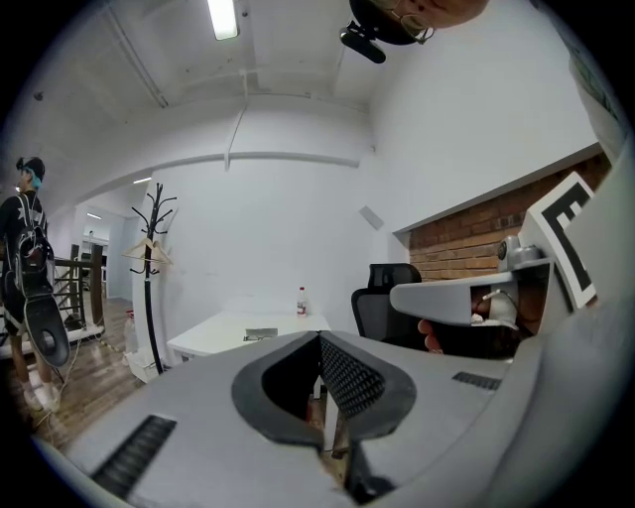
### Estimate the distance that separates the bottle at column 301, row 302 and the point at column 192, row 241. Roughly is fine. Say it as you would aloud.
One hundred twelve centimetres

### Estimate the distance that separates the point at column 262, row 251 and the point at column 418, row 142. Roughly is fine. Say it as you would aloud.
One hundred forty-eight centimetres

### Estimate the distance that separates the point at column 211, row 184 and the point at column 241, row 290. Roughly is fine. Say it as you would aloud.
One hundred seven centimetres

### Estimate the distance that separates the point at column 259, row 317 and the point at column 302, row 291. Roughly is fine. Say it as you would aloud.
Thirty-eight centimetres

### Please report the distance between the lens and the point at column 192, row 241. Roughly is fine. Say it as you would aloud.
One hundred thirteen centimetres

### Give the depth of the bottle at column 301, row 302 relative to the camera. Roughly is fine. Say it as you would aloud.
One hundred seven centimetres

